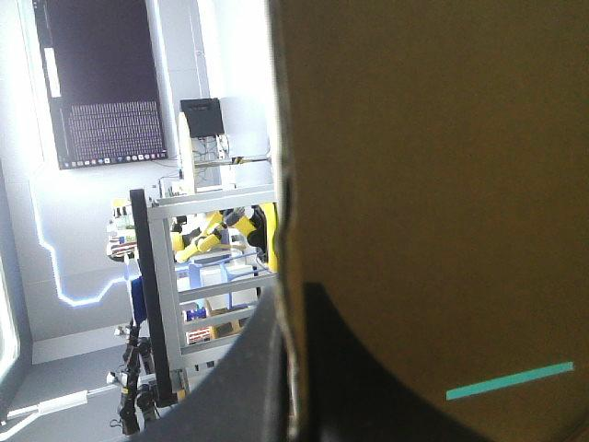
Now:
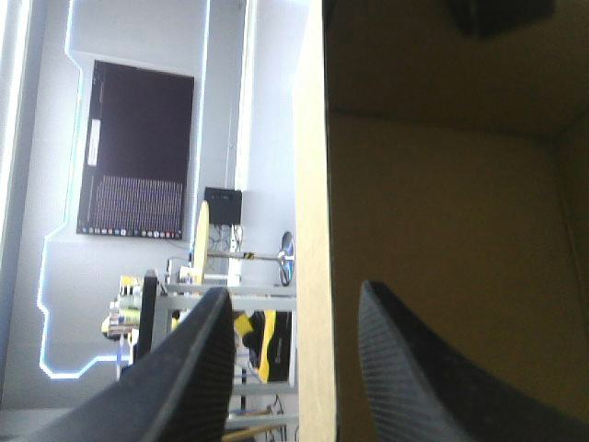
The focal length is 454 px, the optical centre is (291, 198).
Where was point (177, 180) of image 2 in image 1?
[149, 99]
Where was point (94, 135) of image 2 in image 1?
[50, 65]
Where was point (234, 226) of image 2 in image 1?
[218, 137]
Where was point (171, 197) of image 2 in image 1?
[147, 117]
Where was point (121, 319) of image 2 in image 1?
[121, 239]
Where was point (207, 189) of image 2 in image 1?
[182, 102]
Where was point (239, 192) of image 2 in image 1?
[216, 100]
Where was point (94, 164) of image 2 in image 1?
[58, 96]
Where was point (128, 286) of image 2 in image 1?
[120, 208]
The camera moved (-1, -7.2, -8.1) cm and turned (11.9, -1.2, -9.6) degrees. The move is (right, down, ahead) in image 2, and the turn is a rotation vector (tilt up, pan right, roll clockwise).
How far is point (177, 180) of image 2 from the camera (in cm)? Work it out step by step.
Match in image 1: (149, 99)
Lens distortion: small
Without the rotation = (149, 99) rotated by (-11.9, 1.2, 9.6) degrees = (173, 174)
Disparity in y = 174 - 180 = -6 px, too small to triangulate
Estimated depth ≈ 556.7 cm
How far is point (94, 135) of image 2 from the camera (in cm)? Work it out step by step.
Match in image 1: (50, 65)
Lens distortion: small
Without the rotation = (50, 65) rotated by (-11.9, 1.2, 9.6) degrees = (89, 128)
Disparity in y = 128 - 135 = -7 px, too small to triangulate
Estimated depth ≈ 535.3 cm
